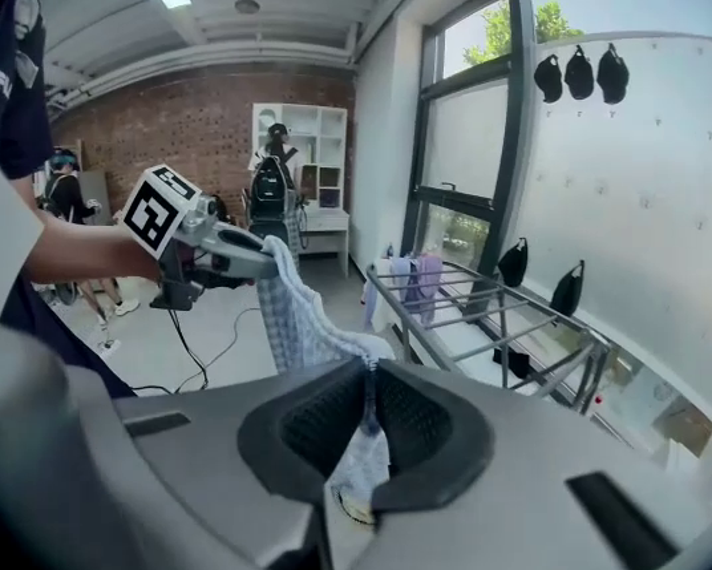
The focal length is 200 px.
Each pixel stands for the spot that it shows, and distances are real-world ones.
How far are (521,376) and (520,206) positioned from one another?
856 millimetres

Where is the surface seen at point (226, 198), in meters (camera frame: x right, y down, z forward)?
(-1.598, -1.009, 2.110)

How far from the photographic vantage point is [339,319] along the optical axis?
174.1 cm

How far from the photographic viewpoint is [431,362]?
1.138 m

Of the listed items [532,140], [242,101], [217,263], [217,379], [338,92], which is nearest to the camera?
[217,263]

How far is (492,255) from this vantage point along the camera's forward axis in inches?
36.01

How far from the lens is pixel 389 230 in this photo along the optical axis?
174.0cm

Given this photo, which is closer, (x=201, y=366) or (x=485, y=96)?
(x=485, y=96)

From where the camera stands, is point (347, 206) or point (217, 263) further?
point (347, 206)

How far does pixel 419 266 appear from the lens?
0.851 meters

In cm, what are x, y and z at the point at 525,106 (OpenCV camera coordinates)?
(77.2, -80.8, 52.5)

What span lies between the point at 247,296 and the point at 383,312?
1.561 meters

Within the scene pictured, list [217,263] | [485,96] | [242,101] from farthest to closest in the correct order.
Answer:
1. [242,101]
2. [485,96]
3. [217,263]

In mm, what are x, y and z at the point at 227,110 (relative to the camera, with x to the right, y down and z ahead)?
(-1507, -1901, 1589)

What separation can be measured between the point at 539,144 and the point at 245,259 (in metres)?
1.212

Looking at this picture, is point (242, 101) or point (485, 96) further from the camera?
point (242, 101)

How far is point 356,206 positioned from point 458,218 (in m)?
1.339

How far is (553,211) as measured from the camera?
2.042 ft

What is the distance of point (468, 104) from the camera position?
0.848 metres

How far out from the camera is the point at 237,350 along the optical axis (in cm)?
134.8

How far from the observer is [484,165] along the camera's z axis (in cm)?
88.1

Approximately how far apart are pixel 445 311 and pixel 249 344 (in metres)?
1.406

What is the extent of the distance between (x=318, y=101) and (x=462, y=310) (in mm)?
2672
